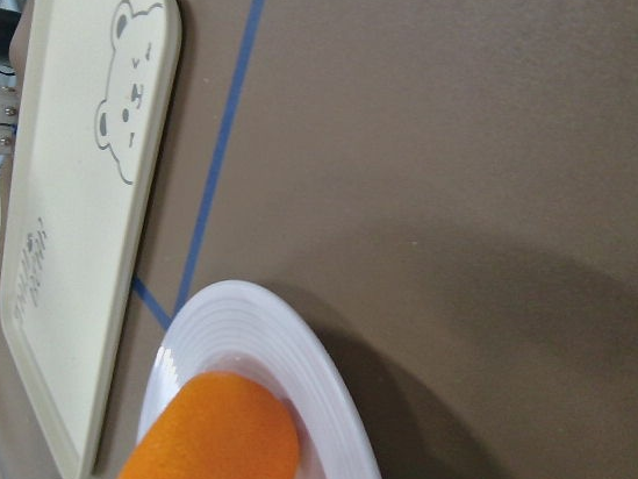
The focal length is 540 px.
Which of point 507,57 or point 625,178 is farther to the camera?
point 507,57

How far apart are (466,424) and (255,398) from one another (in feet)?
0.255

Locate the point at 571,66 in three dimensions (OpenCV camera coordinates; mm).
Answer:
(70, -48, 148)

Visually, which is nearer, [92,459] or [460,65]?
[460,65]

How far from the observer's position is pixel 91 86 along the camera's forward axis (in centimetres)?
40.8

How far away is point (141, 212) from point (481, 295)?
9.22 inches

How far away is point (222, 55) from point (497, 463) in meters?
0.226

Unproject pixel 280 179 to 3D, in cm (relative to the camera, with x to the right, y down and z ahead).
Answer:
(-1.7, -2.7, 24.3)

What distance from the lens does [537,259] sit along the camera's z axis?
6.13 inches

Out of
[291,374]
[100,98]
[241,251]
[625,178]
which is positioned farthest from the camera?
[100,98]

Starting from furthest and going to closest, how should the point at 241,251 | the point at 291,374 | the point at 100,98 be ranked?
the point at 100,98
the point at 241,251
the point at 291,374

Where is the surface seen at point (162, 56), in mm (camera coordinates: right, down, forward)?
(-88, -103, 301)

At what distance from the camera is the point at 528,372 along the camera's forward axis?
0.158m

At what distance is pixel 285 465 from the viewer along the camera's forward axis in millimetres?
197

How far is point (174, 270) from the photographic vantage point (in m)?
0.317

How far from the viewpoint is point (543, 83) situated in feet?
0.505

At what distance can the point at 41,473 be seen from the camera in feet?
1.677

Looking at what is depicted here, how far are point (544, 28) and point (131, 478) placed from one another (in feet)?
0.627

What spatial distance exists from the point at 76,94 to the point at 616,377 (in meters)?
0.428

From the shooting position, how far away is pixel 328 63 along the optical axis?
0.220m

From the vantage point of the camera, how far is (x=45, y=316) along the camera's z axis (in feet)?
1.609

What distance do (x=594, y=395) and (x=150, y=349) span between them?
268mm

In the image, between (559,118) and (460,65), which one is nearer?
(559,118)
